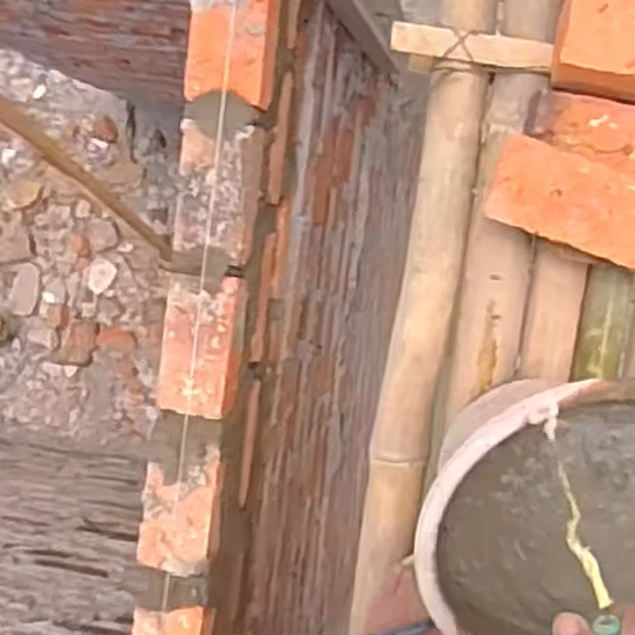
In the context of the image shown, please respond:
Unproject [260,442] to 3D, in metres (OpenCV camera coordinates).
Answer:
(-0.070, 0.159, 1.098)

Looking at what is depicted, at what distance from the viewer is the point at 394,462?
2.984ft

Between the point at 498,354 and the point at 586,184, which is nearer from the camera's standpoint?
the point at 586,184

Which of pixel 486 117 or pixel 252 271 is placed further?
pixel 252 271

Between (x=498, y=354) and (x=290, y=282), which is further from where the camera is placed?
(x=290, y=282)

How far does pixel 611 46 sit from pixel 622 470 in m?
0.388

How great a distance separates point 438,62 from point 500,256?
0.214m

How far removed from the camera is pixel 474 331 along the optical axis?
877 mm

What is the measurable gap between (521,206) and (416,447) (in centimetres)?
29.5

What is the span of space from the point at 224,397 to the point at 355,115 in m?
0.725

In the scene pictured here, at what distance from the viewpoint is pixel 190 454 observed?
3.103ft

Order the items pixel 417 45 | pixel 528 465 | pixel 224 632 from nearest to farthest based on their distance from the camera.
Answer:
pixel 528 465 < pixel 417 45 < pixel 224 632

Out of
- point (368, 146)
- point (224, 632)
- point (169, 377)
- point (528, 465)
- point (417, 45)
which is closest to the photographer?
point (528, 465)

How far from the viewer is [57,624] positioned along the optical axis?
2.135 m

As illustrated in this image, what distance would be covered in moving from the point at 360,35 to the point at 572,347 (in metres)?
0.778

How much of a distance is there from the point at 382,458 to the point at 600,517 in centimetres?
26.2

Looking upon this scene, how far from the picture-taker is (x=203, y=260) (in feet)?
3.084

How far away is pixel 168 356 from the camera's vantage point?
0.947 metres

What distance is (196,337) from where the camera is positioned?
94.2cm

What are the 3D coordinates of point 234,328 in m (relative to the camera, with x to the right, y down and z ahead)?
(-0.088, 0.012, 0.950)

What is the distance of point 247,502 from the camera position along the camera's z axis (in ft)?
3.503

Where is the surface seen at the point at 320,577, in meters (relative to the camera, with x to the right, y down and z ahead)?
(0.009, 0.513, 1.678)

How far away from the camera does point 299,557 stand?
1525mm
